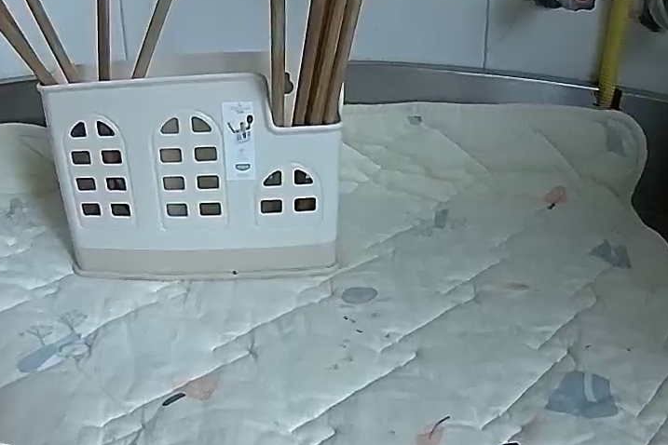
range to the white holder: 358 millimetres.
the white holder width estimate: 186 millimetres.
